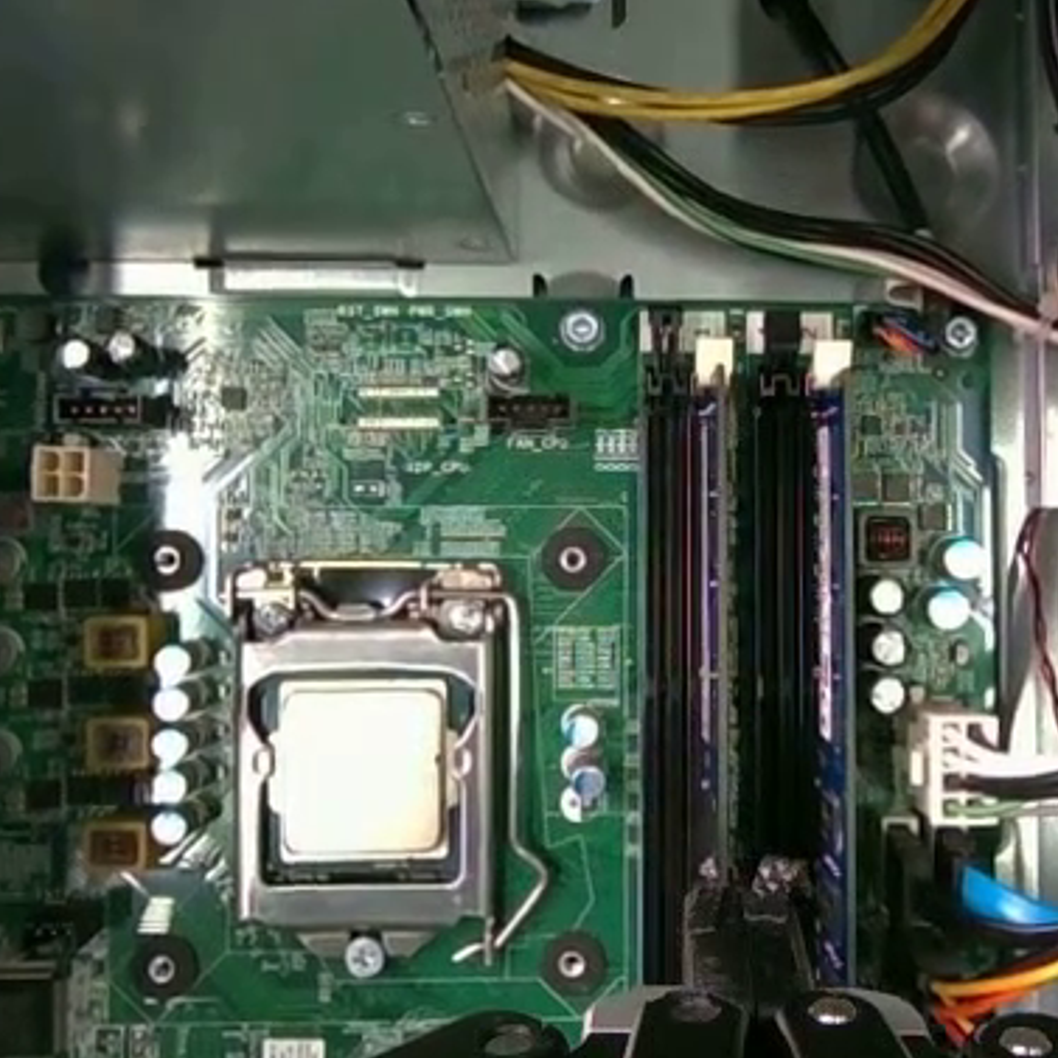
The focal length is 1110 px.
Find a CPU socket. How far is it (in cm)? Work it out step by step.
Pixel: (380, 669)
Edge pixels: (376, 565), (376, 930)
Size in pixels = 930 - 565 = 365 px
True size: about 6.6 cm
Depth = focal length * true size / size in pixels = 1110 * 6.6 / 365 = 20.1 cm
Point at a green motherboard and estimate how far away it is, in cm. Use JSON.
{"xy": [231, 655], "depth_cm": 20.5}
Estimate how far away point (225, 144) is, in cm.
15.5
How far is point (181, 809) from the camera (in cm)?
20.0
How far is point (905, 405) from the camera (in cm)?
21.5
